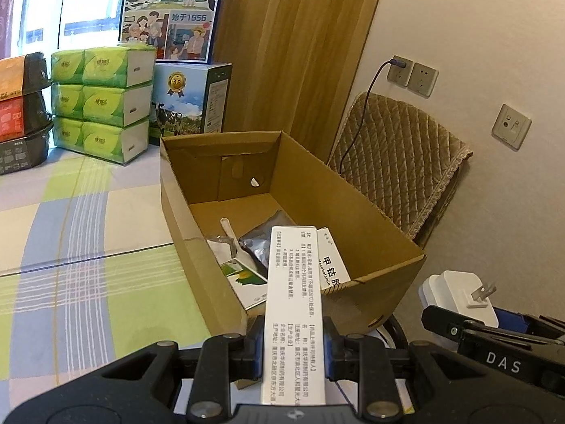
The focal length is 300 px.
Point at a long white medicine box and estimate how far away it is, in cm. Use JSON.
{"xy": [293, 300], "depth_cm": 13.8}
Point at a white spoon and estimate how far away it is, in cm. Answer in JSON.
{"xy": [230, 232], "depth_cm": 46.3}
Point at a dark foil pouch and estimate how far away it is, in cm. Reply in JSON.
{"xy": [258, 244], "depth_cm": 40.0}
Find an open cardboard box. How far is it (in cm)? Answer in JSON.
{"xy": [382, 218], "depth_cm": 35.7}
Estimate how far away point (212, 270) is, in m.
0.247
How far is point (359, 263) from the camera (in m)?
0.407
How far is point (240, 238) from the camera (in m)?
0.425
